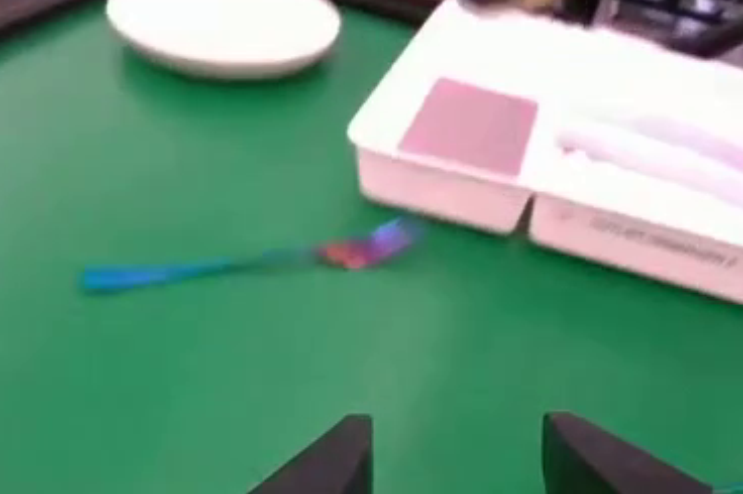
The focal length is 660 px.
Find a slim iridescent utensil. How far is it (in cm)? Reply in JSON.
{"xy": [354, 255], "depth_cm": 41.1}
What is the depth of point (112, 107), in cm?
49.7
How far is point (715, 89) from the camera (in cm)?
59.5
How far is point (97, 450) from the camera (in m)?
0.292
